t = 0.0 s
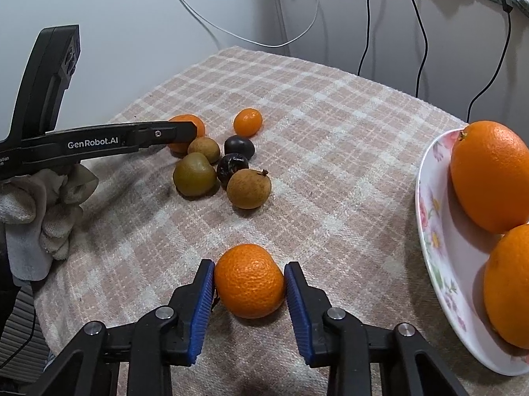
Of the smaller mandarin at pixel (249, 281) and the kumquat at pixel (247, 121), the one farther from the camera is the kumquat.
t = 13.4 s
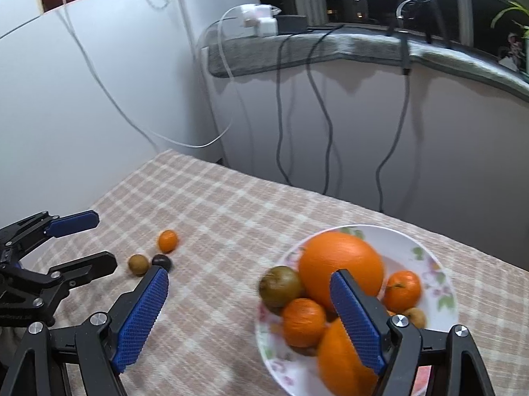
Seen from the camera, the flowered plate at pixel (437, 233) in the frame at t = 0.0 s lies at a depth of 101 millimetres.
